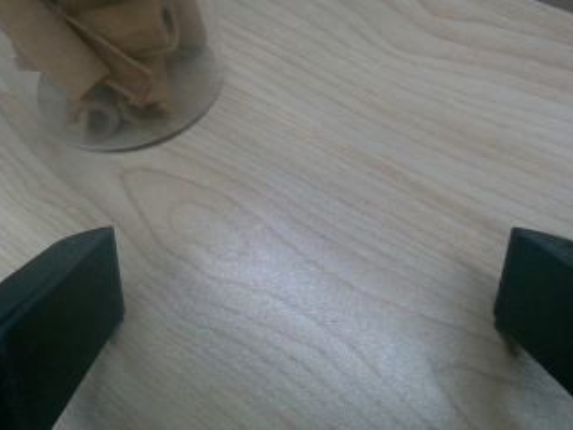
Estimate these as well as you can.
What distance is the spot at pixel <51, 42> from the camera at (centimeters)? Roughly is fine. About 9 cm
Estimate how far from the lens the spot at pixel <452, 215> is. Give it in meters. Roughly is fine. About 0.11 m
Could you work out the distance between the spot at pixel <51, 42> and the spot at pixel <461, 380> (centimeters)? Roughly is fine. About 12 cm
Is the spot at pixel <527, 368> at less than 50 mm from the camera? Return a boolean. False
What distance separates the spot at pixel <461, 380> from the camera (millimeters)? About 90 mm
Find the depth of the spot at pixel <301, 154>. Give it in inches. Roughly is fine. About 5 in
